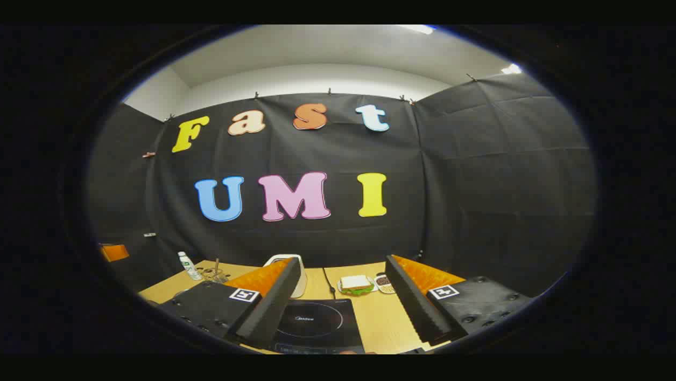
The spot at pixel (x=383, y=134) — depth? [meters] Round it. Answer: 0.85 m
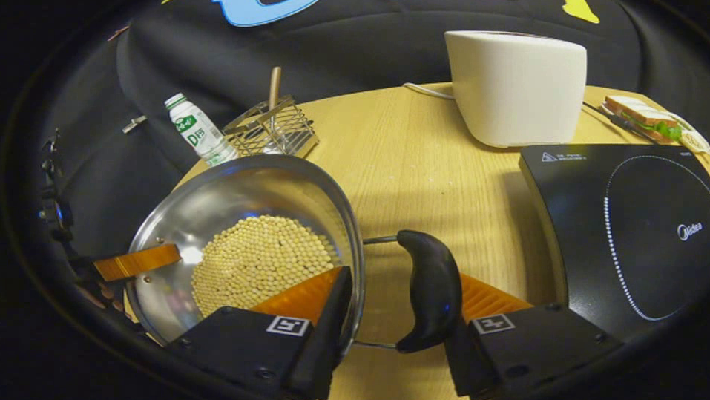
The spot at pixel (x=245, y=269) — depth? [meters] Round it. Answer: 0.20 m
